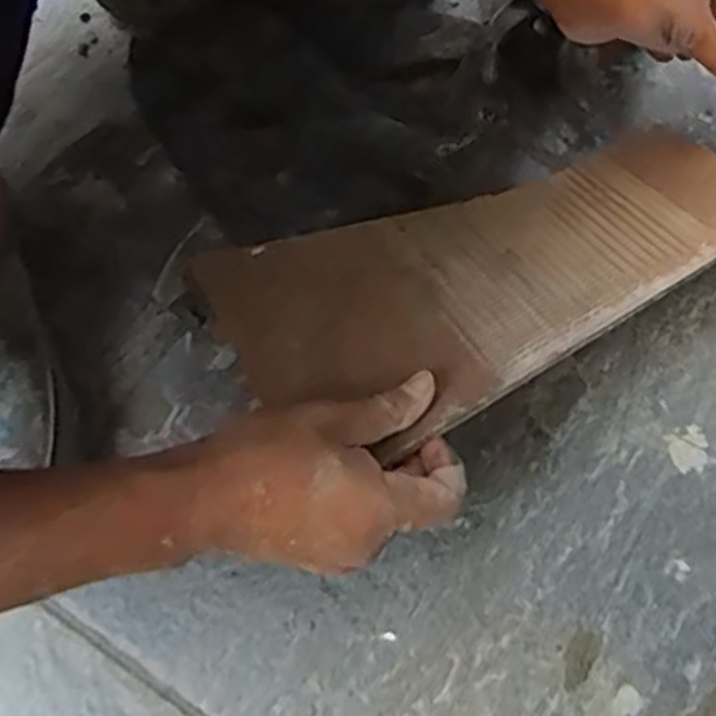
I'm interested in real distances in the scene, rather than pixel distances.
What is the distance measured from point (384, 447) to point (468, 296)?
0.110 m

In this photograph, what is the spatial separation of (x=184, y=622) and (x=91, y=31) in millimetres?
448

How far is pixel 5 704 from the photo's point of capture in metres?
0.554

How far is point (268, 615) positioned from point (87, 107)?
39.0 centimetres

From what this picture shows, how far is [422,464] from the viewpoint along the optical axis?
42.5cm

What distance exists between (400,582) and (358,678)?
53mm

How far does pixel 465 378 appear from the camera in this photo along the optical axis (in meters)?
0.441

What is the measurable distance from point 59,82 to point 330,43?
0.220m

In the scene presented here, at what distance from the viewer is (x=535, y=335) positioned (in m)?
0.450

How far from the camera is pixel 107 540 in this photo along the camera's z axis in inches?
15.15

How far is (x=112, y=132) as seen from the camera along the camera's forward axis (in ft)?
2.105

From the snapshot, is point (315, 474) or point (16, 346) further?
point (16, 346)

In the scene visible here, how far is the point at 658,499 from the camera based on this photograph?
1.642 ft

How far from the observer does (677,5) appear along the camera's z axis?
40.0 centimetres

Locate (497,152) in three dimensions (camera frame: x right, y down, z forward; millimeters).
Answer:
(102, -149, 579)

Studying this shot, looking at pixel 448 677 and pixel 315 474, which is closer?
pixel 315 474

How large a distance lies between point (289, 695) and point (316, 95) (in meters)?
0.372

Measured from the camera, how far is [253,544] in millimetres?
404

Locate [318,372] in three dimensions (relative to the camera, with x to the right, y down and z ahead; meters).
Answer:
(-0.018, 0.004, 0.471)

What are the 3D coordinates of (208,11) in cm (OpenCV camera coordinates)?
(-11.3, -26.8, 62.9)
